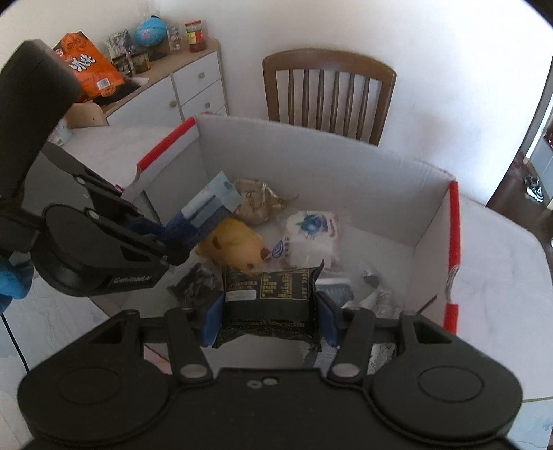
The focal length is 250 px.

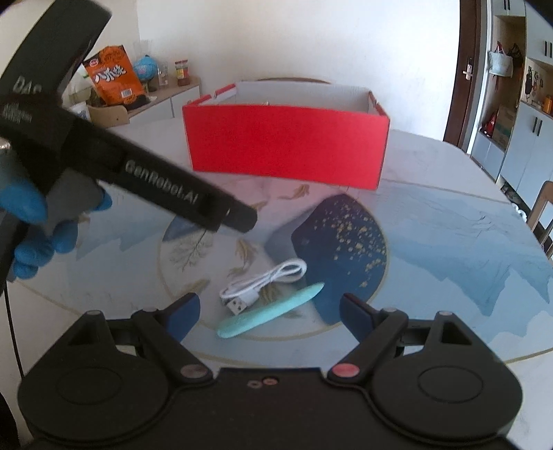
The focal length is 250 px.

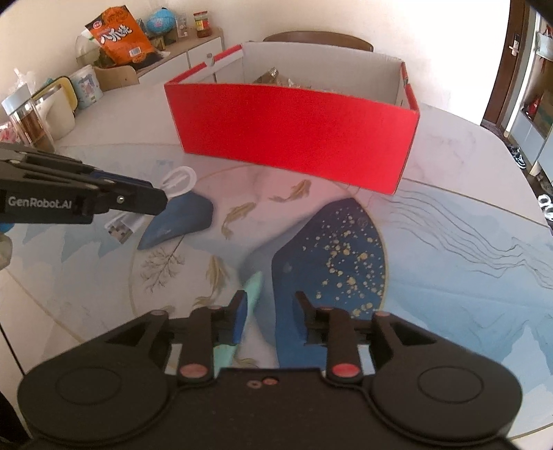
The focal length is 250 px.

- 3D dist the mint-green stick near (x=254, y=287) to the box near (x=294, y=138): 0.15 m.
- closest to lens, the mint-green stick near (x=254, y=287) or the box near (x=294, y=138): The mint-green stick.
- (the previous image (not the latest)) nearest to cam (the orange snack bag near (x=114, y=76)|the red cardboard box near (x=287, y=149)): The red cardboard box.
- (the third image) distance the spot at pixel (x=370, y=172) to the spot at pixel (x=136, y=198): 0.22 m.
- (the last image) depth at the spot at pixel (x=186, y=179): 0.17 m.
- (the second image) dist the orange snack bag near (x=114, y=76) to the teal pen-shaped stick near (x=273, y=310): 0.87 m.
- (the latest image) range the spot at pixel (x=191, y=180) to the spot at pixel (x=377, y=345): 0.16 m.
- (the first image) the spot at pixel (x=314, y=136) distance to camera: 0.22 m.
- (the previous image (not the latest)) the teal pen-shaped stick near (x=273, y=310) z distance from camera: 0.19 m.
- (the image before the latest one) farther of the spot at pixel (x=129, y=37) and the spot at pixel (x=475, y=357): The spot at pixel (x=129, y=37).
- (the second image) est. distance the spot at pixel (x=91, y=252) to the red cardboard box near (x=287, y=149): 0.28 m.
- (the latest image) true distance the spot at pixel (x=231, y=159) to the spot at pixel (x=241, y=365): 0.24 m.
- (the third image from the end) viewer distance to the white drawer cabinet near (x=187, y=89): 0.76 m.
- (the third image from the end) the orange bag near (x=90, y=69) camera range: 0.42 m.
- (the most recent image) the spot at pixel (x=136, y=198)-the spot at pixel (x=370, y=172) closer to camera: The spot at pixel (x=136, y=198).
